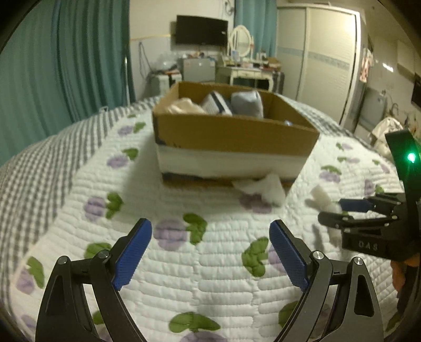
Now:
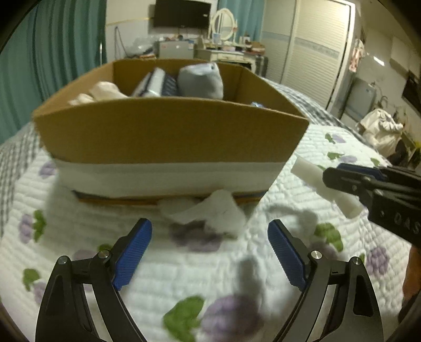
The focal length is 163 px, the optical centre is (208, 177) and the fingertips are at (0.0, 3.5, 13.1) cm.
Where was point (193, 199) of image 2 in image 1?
[253, 179]
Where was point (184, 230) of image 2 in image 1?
[249, 199]
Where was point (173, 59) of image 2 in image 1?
[224, 85]
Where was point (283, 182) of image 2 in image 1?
[305, 176]
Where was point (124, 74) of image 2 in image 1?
[187, 93]
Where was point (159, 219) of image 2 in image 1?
[230, 194]
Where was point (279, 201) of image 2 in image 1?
[303, 187]
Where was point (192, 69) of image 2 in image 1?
[243, 96]
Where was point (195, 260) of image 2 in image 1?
[258, 218]
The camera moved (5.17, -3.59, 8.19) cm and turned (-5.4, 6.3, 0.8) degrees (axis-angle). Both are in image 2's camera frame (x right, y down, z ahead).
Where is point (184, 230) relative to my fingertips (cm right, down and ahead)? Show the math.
Same point in image 1: (249, 199)
Lens distortion: small
Corrected for the turn = (249, 199) rotated by (5.4, -6.3, -0.8) degrees = (230, 183)
Disparity in y = 183 - 230 = -47 px
Pixels from centre = 183 - 177 = 6 px
Depth = (focal length · move down - pixels from centre · move ahead) / disparity = (163 · (-3.59) - 6 · 8.19) / (-47) = (-585.17 - 49.14) / (-47) = -634.31 / (-47) = 13.5 cm
Right of the camera ≈ -2.1 cm
Down from the camera ≈ 4.6 cm
Offset = (right, down, depth) - fingertips = (-2.1, 4.6, 13.5) - (0.0, 3.5, 13.1) = (-2.1, 1.1, 0.4) cm
Would the fingertips close on that exact spot? maybe
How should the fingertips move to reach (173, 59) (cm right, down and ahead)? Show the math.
Same point in image 1: (224, 85)
Lens distortion: too large to triangulate
Depth ≈ 18.8 cm
Right of the camera ≈ -5.1 cm
Down from the camera ≈ -17.3 cm
Offset = (right, down, depth) - fingertips = (-5.1, -17.3, 18.8) - (0.0, 3.5, 13.1) = (-5.1, -20.8, 5.7) cm
Would the fingertips close on that exact spot? no
